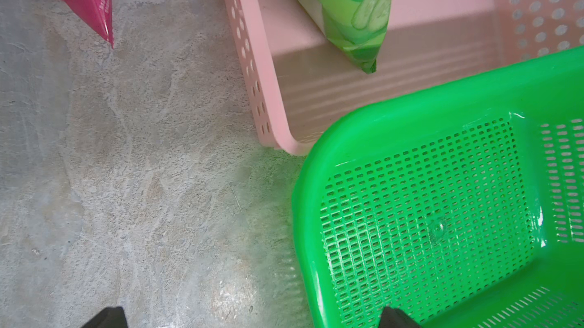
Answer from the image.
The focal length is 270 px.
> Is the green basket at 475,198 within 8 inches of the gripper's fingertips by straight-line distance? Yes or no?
No.
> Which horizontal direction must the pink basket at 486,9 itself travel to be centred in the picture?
left
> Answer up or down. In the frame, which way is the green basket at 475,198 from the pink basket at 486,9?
down
